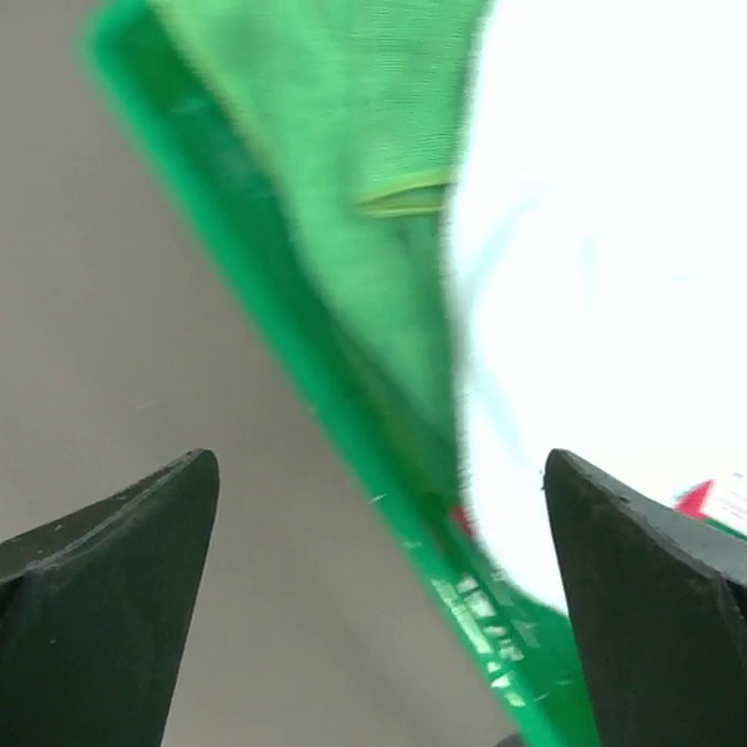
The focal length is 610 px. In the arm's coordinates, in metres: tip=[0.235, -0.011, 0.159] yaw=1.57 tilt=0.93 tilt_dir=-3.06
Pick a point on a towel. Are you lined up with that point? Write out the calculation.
Towel: at (669, 218)
Going straight down, the gripper lands at: (413, 438)
Offset right in the picture ~ 0.088 m
Offset up in the picture ~ 0.074 m
Picture right, in the arm's axes = (cos(yaw), sin(yaw)) = (cos(1.57), sin(1.57)) = (0.001, 1.000)
Picture up, in the arm's axes = (-sin(yaw), cos(yaw)) = (-1.000, 0.001)
Move = offset right * picture right + offset up * picture up = 0.088 * (0.001, 1.000) + 0.074 * (-1.000, 0.001) = (-0.074, 0.088) m
Goal = tip + move = (0.235, -0.011) + (-0.074, 0.088) = (0.161, 0.077) m
Distance to move = sqrt((-0.074)**2 + 0.088**2) = 0.115 m
Lined up (within 0.02 m)? 0.115 >= 0.02, so no
